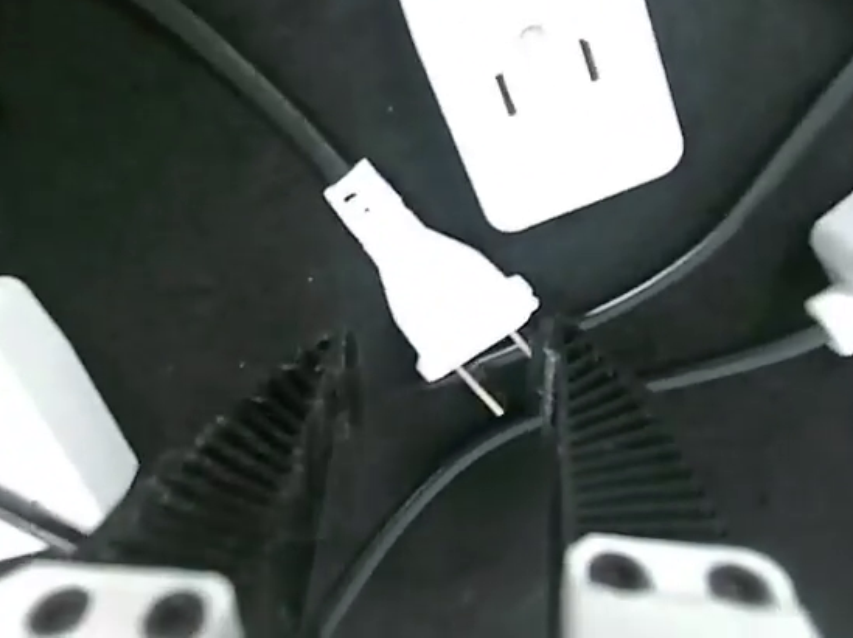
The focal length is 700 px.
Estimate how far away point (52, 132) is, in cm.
12.4
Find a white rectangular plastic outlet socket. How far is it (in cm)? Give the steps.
Pixel: (530, 50)
Edge pixels: (425, 71), (643, 1)
Apparent size = √((643 - 425)² + (71 - 1)²) = 229 px
Real size ≈ 3.3 cm
Distance = focal length · real size / apparent size = 700 · 3.3 / 229 = 10.1 cm
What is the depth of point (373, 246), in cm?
12.8
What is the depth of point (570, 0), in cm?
10.0
